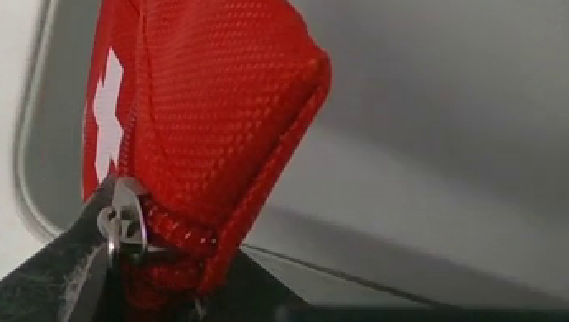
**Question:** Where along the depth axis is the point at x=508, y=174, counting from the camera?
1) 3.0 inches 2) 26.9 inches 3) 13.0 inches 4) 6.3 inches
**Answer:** 3

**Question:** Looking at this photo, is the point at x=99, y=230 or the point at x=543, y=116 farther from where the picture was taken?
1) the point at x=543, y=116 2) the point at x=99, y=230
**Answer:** 1

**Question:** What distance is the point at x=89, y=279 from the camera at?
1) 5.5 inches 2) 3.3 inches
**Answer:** 2

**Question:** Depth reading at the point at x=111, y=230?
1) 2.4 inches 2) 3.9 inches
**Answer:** 2

